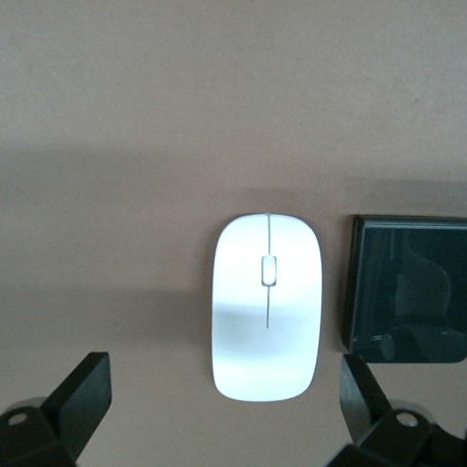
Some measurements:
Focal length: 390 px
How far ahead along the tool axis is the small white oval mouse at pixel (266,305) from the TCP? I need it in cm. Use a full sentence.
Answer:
Along where the gripper points, the separation between its tips and the small white oval mouse at pixel (266,305) is 3.4 cm.
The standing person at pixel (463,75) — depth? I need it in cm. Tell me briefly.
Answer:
I can't see the standing person here.
